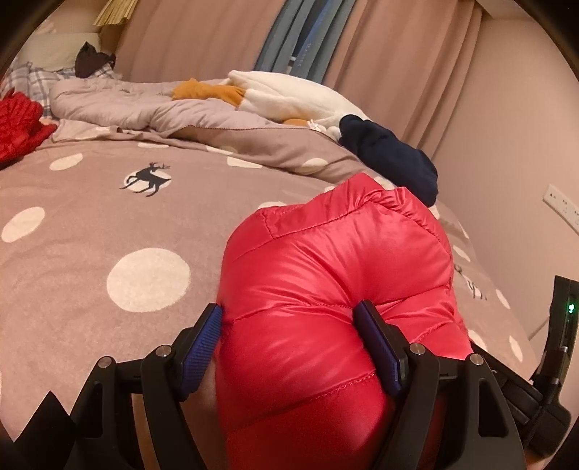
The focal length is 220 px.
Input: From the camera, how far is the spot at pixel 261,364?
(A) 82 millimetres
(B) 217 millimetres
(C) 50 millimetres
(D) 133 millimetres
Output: A
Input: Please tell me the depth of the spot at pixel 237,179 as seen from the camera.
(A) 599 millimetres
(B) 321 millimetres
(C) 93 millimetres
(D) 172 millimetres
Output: B
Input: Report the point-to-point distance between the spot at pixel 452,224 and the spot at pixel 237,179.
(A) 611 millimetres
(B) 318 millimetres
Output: A
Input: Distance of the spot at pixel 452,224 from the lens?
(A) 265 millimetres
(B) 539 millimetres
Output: B
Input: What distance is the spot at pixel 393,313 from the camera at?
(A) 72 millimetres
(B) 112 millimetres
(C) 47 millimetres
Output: B
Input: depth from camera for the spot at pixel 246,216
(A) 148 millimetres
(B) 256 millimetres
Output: B
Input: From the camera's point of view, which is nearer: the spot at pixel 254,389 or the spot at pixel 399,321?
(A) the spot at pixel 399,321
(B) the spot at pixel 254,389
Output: B
